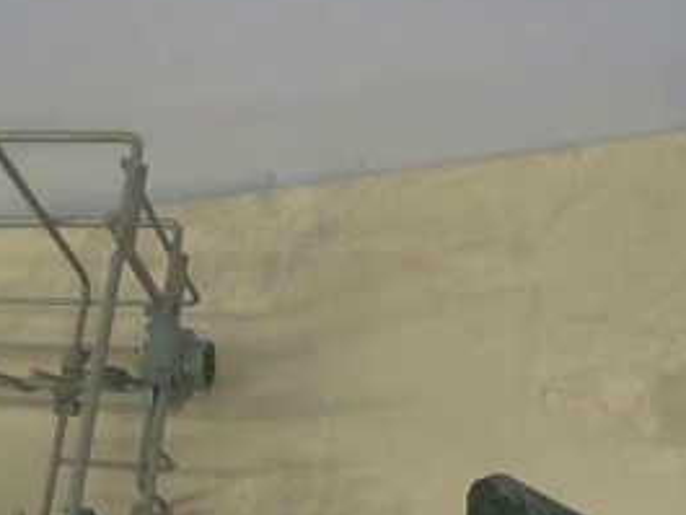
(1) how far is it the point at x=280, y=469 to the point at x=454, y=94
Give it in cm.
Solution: approximately 20.2 cm
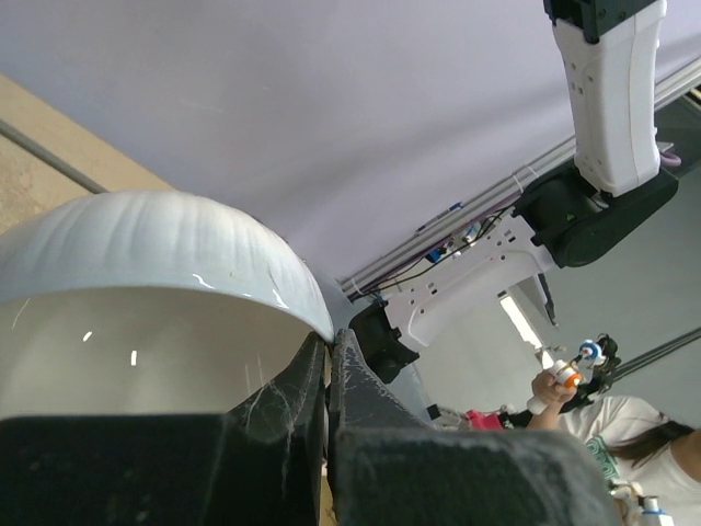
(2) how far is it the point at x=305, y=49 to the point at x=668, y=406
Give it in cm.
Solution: approximately 302.3 cm
